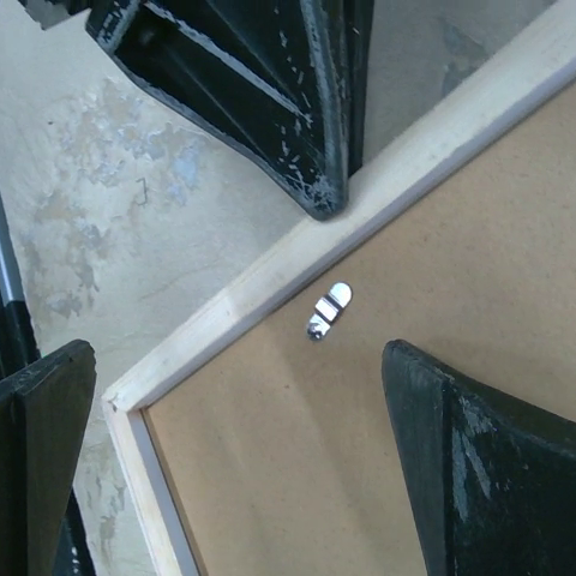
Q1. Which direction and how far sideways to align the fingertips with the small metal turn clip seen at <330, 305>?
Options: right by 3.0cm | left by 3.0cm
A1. right by 3.0cm

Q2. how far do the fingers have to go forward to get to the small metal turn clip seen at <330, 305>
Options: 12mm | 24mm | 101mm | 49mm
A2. 24mm

